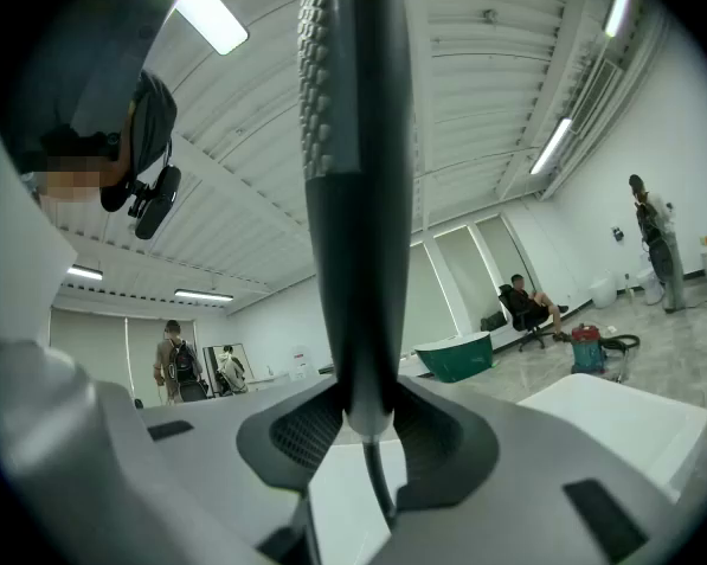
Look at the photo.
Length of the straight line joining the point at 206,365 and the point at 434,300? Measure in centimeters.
Approximately 561.8 cm.
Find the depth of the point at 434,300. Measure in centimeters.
Approximately 343.0 cm.
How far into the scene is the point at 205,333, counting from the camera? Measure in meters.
Approximately 4.046 m.
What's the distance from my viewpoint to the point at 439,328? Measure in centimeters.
Approximately 329.5 cm.
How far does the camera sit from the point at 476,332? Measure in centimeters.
Approximately 296.9 cm.
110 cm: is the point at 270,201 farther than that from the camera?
Yes.
